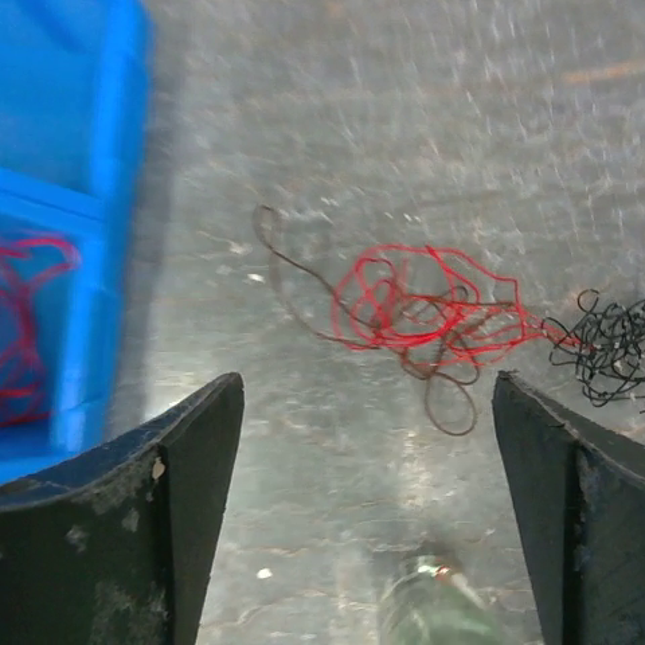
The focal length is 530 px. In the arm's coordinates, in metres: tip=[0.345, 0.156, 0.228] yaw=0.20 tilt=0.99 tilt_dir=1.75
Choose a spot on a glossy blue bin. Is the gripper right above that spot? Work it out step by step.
Glossy blue bin: at (46, 74)
Going straight down, the gripper lands at: (358, 384)
Gap right in the image: about -0.226 m
Gap up in the image: about 0.224 m
Image right, in the arm's axes = (cos(yaw), sin(yaw)) = (cos(0.20), sin(0.20)) = (0.980, 0.199)
Image up, in the arm's axes = (-sin(yaw), cos(yaw)) = (-0.199, 0.980)
Move = gap right * image right + gap up * image up = -0.226 * (0.980, 0.199) + 0.224 * (-0.199, 0.980) = (-0.266, 0.175) m
Target = tip + move = (0.345, 0.156) + (-0.266, 0.175) = (0.079, 0.331) m
Distance to move = sqrt((-0.266)^2 + 0.175^2) = 0.318 m
Lined up (within 0.02 m)? 0.318 >= 0.02, so no
